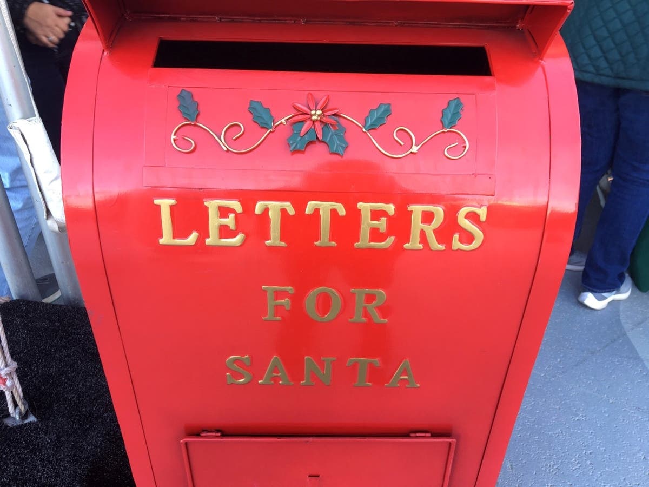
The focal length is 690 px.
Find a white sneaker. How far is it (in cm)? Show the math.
Location: (606, 296)
Edges: (581, 303), (630, 287)
Size in pixels = sqrt((630 - 581)**2 + (303 - 287)**2) = 52 px
True size ~ 21.0 cm
Depth = focal length * true size / size in pixels = 690 * 21.0 / 52 = 278.7 cm
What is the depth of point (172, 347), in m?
1.53
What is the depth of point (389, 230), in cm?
140.4
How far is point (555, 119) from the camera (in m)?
1.39
